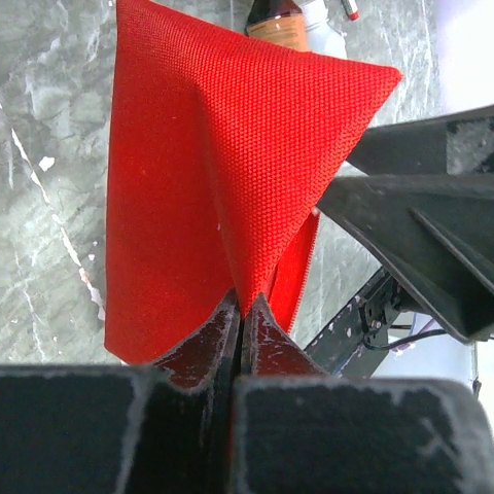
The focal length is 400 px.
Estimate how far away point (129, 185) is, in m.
0.162
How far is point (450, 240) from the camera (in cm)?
14.3
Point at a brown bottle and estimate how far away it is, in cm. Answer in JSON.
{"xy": [276, 21], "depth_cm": 29.3}
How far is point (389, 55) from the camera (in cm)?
49.3
